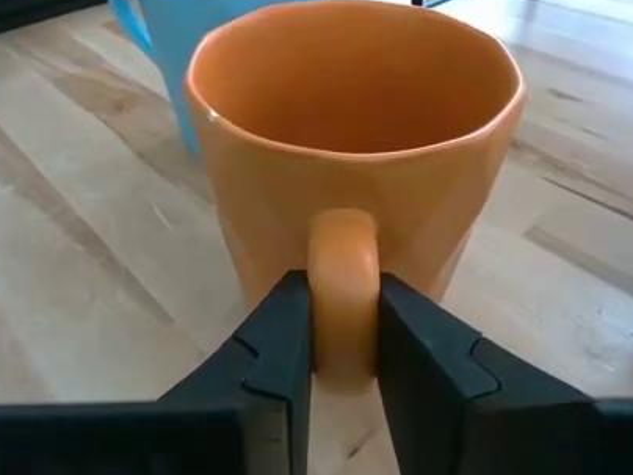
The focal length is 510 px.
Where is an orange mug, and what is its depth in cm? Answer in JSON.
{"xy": [358, 96], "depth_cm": 16.8}
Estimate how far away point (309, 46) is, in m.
0.163
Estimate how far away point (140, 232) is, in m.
0.224
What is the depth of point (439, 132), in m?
0.154
